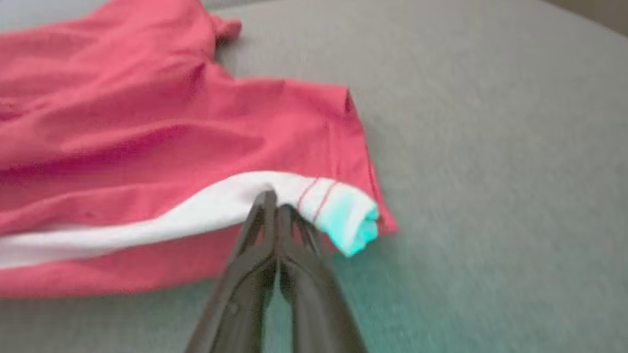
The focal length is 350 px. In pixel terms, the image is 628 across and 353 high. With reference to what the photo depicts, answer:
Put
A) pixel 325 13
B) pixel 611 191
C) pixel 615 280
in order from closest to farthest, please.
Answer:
pixel 615 280 → pixel 611 191 → pixel 325 13

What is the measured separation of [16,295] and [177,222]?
0.217 feet

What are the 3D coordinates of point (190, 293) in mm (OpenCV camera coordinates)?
(-50, 48, 139)

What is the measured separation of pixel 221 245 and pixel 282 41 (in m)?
0.21

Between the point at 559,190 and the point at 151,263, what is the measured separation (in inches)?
7.37

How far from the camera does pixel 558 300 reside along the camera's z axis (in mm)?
144

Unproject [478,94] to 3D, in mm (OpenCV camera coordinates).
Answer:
(104, -52, 238)

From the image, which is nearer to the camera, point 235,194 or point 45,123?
point 235,194

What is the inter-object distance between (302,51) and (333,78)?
0.163 ft

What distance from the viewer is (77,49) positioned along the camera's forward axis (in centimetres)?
23.0

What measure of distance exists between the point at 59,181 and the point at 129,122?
0.04 meters

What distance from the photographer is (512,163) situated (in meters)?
0.19

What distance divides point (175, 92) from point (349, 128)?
0.10 meters

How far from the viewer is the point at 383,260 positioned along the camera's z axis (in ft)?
0.51

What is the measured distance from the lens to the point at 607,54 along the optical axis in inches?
10.90

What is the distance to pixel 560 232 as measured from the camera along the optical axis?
163 mm

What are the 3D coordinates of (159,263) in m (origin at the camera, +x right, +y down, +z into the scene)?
(-0.059, 0.034, 0.131)

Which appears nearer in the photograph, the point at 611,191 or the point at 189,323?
the point at 189,323

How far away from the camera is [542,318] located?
0.14 meters

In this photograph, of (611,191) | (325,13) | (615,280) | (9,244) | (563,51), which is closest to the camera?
(9,244)

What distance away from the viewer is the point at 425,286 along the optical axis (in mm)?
148

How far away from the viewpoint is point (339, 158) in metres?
0.17

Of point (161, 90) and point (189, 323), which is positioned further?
point (161, 90)
